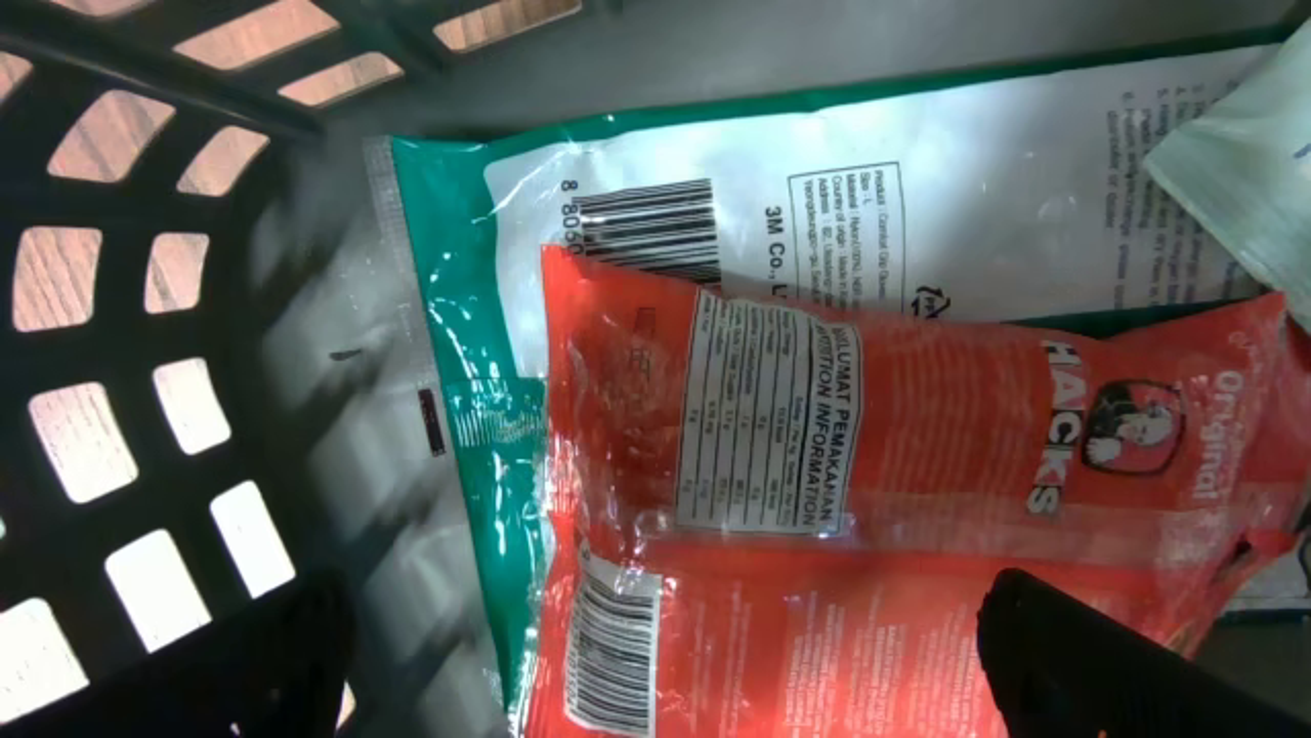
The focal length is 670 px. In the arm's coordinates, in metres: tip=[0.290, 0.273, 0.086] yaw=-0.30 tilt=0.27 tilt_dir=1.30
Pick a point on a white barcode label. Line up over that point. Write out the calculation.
White barcode label: pixel (617, 601)
Spot straight below the gripper: (657, 528)
Gap right in the picture ~ -0.008 m
Gap up in the picture ~ -0.016 m
Picture right, in the arm's axes = (cos(yaw), sin(yaw)) = (cos(-0.30), sin(-0.30)) = (0.955, -0.296)
Picture up, in the arm's axes = (-sin(yaw), cos(yaw)) = (0.296, 0.955)
Move = gap right * picture right + gap up * picture up = -0.008 * (0.955, -0.296) + (-0.016) * (0.296, 0.955) = (-0.012, -0.013) m
Target = tip + move = (0.290, 0.273) + (-0.012, -0.013) = (0.278, 0.260) m
Distance to move = sqrt((-0.012)**2 + (-0.013)**2) = 0.018 m
Lined up to begin with (within 0.02 m)? 0.018 < 0.02, so yes
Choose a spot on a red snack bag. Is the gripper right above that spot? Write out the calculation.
Red snack bag: pixel (816, 460)
Spot straight below the gripper: (657, 528)
Gap right in the picture ~ 0.028 m
Gap up in the picture ~ 0.015 m
Picture right, in the arm's axes = (cos(yaw), sin(yaw)) = (cos(-0.30), sin(-0.30)) = (0.955, -0.296)
Picture up, in the arm's axes = (-sin(yaw), cos(yaw)) = (0.296, 0.955)
Move = gap right * picture right + gap up * picture up = 0.028 * (0.955, -0.296) + 0.015 * (0.296, 0.955) = (0.031, 0.006) m
Target = tip + move = (0.290, 0.273) + (0.031, 0.006) = (0.321, 0.279) m
Distance to move = sqrt(0.031**2 + 0.006**2) = 0.032 m
Lined up (within 0.02 m)? 0.032 >= 0.02, so no
